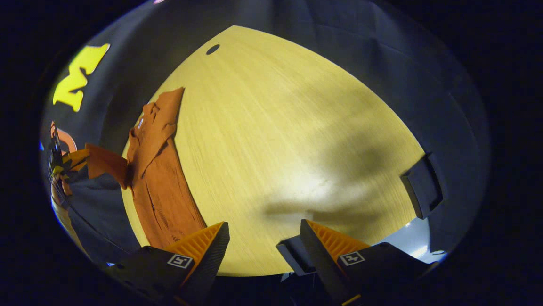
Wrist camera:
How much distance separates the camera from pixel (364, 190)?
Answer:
Somewhere near 15.0 cm.
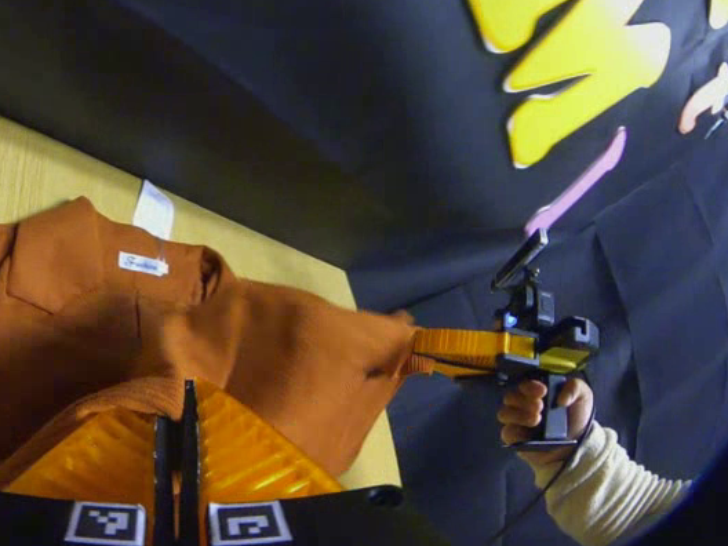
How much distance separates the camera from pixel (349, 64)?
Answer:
Somewhere near 30.0 cm.
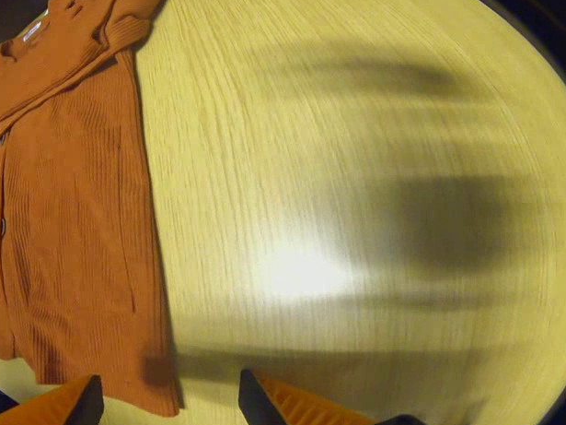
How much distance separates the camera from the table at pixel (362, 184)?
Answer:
Somewhere near 14.0 cm.
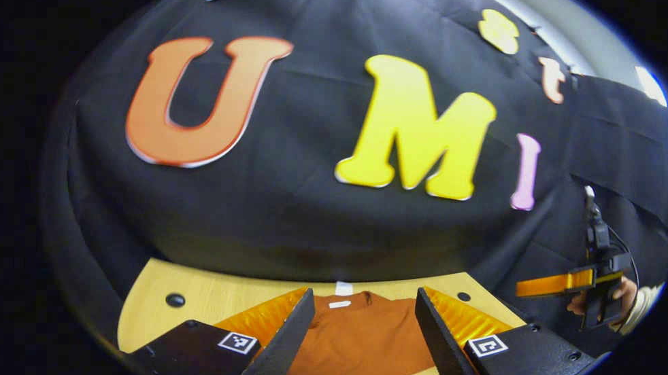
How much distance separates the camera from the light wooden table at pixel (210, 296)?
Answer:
Somewhere near 34.6 cm.
